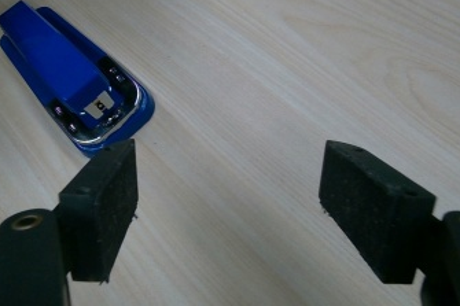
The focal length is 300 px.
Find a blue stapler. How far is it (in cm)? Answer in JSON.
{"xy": [96, 102], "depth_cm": 16.4}
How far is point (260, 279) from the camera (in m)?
0.159
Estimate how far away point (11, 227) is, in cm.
6.4
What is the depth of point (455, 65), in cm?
18.8
